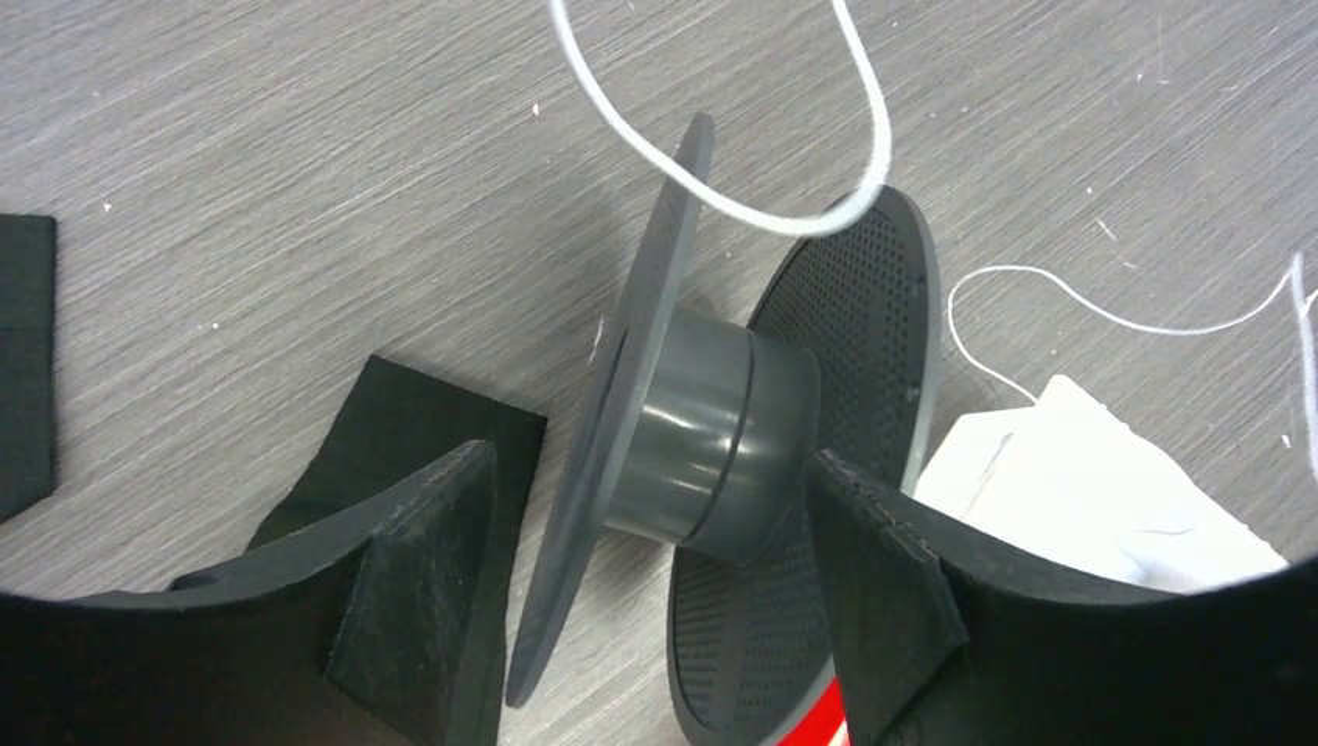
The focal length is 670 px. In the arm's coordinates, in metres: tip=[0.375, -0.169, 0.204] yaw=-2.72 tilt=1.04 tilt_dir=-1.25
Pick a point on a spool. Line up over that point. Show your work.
Spool: pixel (855, 311)
Spot straight below the gripper: (621, 465)
Offset right in the picture ≈ 0.063 m
Offset up in the picture ≈ 0.042 m
Picture right, in the arm's axes = (cos(yaw), sin(yaw)) = (cos(-2.72), sin(-2.72)) = (-0.912, -0.409)
Picture up, in the arm's axes = (-sin(yaw), cos(yaw)) = (0.409, -0.912)
Move = offset right · picture right + offset up · picture up = 0.063 · (-0.912, -0.409) + 0.042 · (0.409, -0.912) = (-0.040, -0.064) m
Goal = tip + move = (0.375, -0.169) + (-0.040, -0.064) = (0.335, -0.233) m
Length of the move = √((-0.040)² + (-0.064)²) = 0.075 m
Already lined up (within 0.02 m)? 0.075 ≥ 0.02, so no
